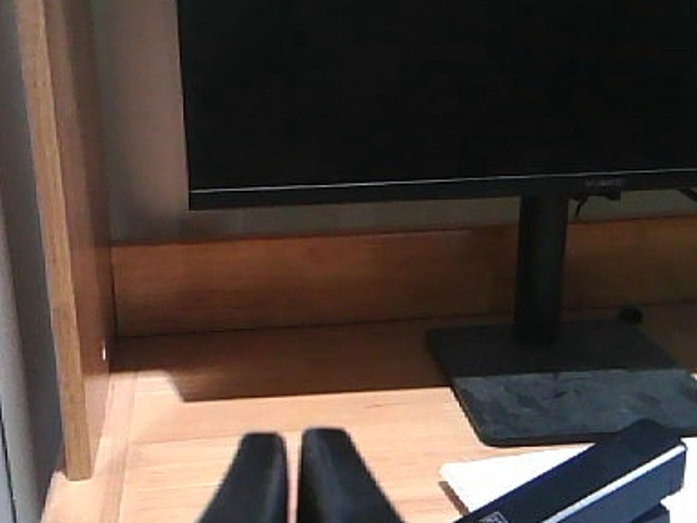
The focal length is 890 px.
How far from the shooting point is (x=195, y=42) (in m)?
0.538

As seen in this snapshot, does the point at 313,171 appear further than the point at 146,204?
No

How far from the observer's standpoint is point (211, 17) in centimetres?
53.5

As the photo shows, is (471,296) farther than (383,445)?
Yes

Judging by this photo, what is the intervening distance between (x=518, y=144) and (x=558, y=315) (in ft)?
0.571

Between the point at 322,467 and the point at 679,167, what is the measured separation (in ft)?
1.839

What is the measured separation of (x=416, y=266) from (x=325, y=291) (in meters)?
0.082

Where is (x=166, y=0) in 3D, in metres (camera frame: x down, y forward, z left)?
(-0.201, 0.690, 0.141)

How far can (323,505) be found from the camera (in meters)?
0.095

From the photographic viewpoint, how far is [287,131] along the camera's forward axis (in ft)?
1.855

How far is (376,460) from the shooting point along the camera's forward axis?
0.545 meters

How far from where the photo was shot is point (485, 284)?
31.03 inches

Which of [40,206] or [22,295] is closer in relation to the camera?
[40,206]

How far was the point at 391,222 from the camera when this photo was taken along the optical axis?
2.532 ft

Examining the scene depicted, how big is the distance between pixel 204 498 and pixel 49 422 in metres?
0.166

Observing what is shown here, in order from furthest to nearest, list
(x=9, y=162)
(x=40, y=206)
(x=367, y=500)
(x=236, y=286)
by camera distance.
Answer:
(x=236, y=286) → (x=9, y=162) → (x=40, y=206) → (x=367, y=500)

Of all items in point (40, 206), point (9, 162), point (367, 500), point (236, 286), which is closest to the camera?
point (367, 500)

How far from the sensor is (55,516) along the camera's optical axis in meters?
0.491

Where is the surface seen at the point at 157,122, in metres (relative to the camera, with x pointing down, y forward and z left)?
(-0.113, 0.726, 0.156)

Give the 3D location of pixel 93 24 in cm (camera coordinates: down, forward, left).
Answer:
(-17.7, 66.5, 19.0)

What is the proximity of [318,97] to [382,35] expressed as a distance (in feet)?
0.176

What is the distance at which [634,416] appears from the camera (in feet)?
1.930

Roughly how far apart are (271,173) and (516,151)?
15.9cm
